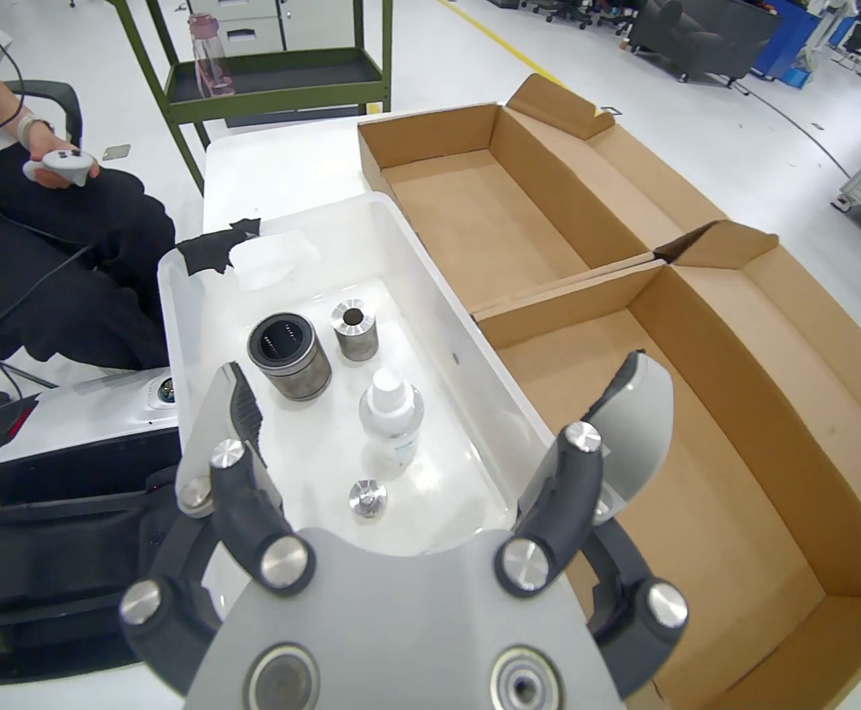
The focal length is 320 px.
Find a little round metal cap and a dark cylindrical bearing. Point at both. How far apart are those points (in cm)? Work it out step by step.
Little round metal cap: at (368, 498), depth ≈ 20.9 cm
Dark cylindrical bearing: at (290, 364), depth ≈ 23.3 cm
Difference across the image ≈ 10.6 cm
Depth difference = 23.3 - 20.9 = 2.4 cm
Total distance = √(difference across the image² + depth difference²) = √(10.6² + 2.4²) = 10.9 cm
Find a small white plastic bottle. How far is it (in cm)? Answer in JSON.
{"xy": [393, 417], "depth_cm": 17.1}
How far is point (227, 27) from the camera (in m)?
1.260
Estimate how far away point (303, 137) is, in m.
0.499
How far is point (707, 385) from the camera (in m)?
0.285
